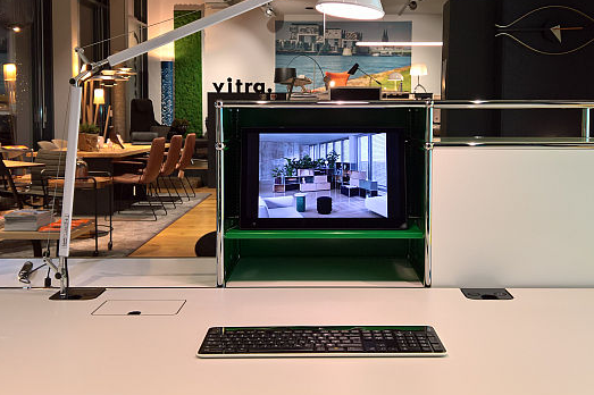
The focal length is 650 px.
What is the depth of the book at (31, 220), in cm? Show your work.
Endpoints: (4, 220), (53, 219)
Real size ≈ 29.0 cm
Apparent size = √((53 - 4)² + (220 - 219)²) = 49 px
Depth = focal length × real size / apparent size = 650 × 29.0 / 49 = 384.7 cm
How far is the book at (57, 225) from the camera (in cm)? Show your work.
Endpoints: (40, 227), (92, 223)
Real size ≈ 31.4 cm
Apparent size = √((92 - 40)² + (227 - 223)²) = 52 px
Depth = focal length × real size / apparent size = 650 × 31.4 / 52 = 392.5 cm
